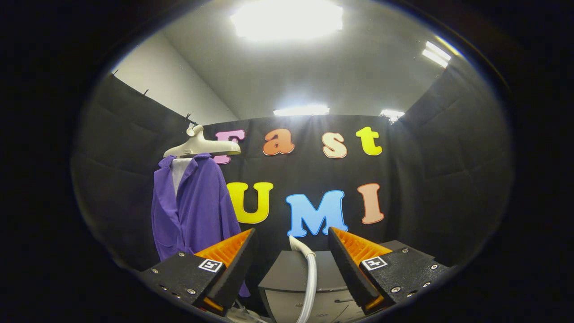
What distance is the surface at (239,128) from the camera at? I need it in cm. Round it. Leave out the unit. 112
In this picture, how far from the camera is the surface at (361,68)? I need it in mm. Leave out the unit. 1522
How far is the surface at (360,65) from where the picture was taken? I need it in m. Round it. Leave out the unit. 1.46
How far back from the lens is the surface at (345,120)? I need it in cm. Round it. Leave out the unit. 105
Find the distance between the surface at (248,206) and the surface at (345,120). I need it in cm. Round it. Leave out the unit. 100
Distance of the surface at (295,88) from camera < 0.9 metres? no
